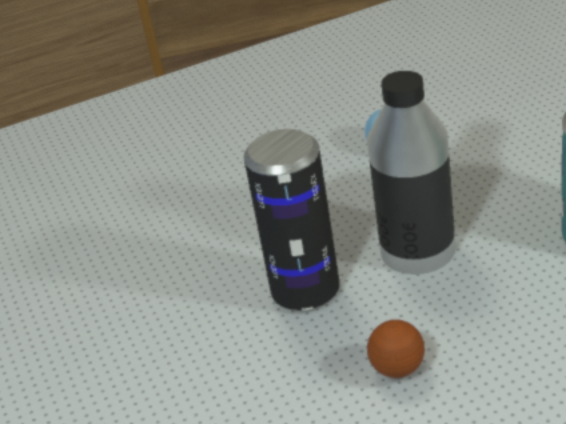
### The spot at [454, 242] — depth, in meters? Just the number.
0.857

### Which one is closer to the lens, the spot at [390, 6] or the spot at [260, 207], in this image?
spot at [260, 207]

### What distance is there between the can at [293, 219] and the spot at [381, 154], in meters? Just the number.
0.080

### Find the depth of the spot at [447, 196]. Answer in meters. Just the number.
0.821

### I want the one farther from the camera, the spot at [523, 152] or the spot at [414, 143].
spot at [523, 152]

### Could you work out the distance between the bottle at [411, 179] and the spot at [260, 207], in meters? Just the number.
0.110

